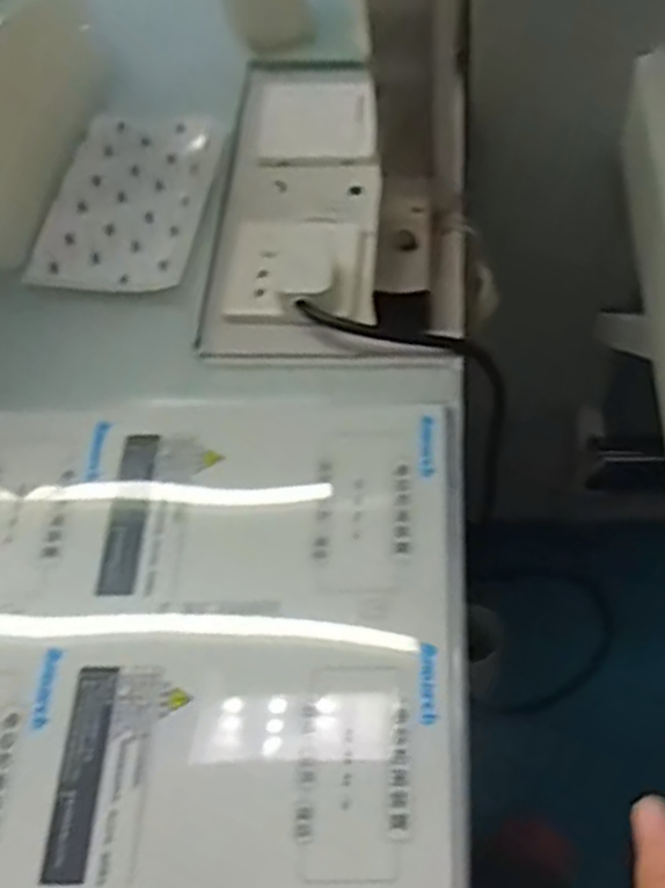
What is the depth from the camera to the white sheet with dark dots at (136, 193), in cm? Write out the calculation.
Edge pixels: (25, 283), (224, 127)
Real size across the view ≈ 17.7 cm
Size in the image = √((224 − 25)² + (283 − 127)²) = 253 px
Focal length ≈ 820 px
Depth = focal length × real size ÷ size in the image = 820 × 17.7 ÷ 253 = 57.4 cm
